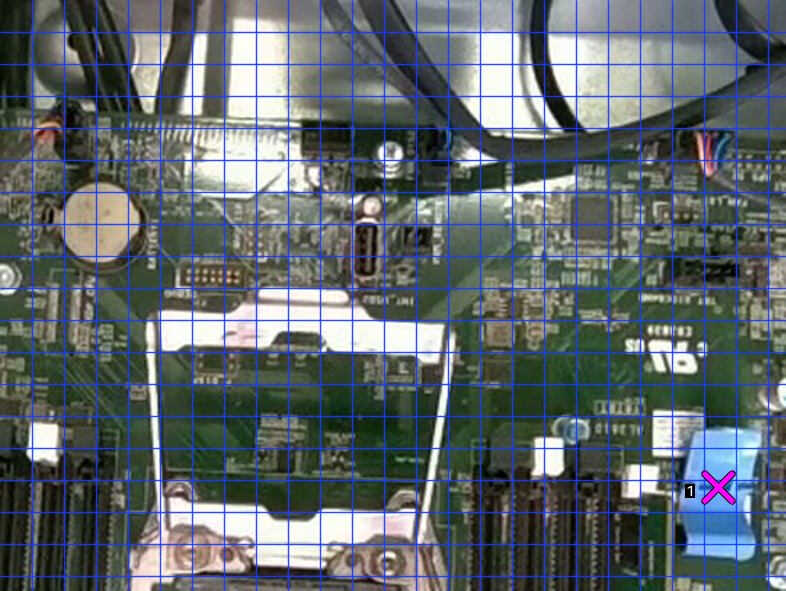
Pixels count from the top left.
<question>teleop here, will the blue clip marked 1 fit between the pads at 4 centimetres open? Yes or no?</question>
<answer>yes</answer>
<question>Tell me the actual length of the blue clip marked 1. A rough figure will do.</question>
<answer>My estimate is 3 centimetres.</answer>
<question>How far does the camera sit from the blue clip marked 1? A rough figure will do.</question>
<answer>Estimated at 21 centimetres.</answer>
